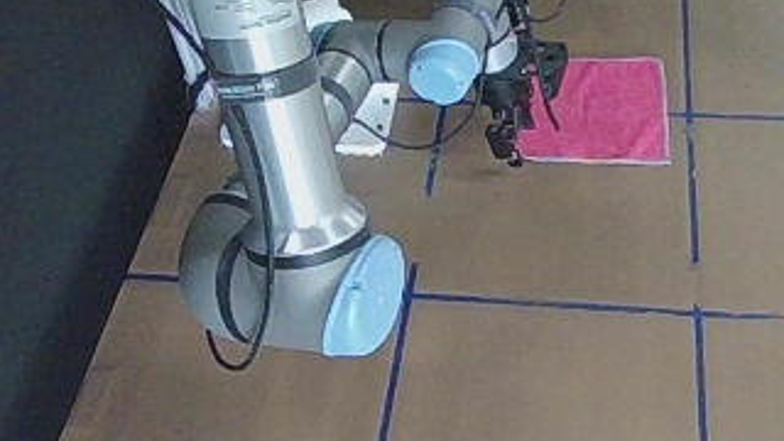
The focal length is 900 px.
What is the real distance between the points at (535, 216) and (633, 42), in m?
0.438
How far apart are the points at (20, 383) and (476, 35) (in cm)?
76.0
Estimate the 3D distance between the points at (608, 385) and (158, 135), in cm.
92.8
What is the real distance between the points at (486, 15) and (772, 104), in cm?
58.2
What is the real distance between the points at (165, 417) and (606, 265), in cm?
62.3
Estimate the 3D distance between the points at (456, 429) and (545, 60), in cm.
51.0
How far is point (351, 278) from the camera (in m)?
0.806
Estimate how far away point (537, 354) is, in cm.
119.5
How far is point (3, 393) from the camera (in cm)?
116.8
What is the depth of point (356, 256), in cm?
81.1
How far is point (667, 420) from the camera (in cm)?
114.1
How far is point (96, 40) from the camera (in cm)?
131.2
